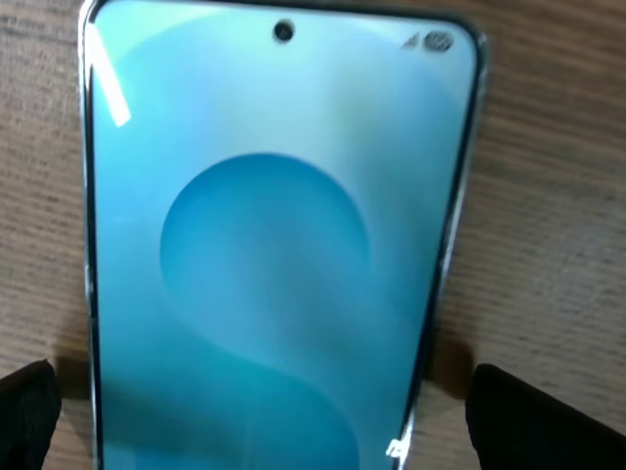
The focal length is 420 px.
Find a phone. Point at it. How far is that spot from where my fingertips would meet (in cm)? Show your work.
Where the fingertips would meet: pixel (265, 386), depth ≈ 9.5 cm
Phone: pixel (278, 116), depth ≈ 7.7 cm
Forward = object depth − fingertip depth = 7.7 − 9.5 = -1.8 cm
Right of the fingertips ≈ 0.3 cm
Down from the fingertips ≈ -5.5 cm
Straight-line distance = √(forward² + right² + down²) = √((-1.8)² + 0.3² + (-5.5)²) = 5.8 cm
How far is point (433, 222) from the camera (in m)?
0.083
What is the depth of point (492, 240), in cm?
8.9
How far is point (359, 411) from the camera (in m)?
0.094
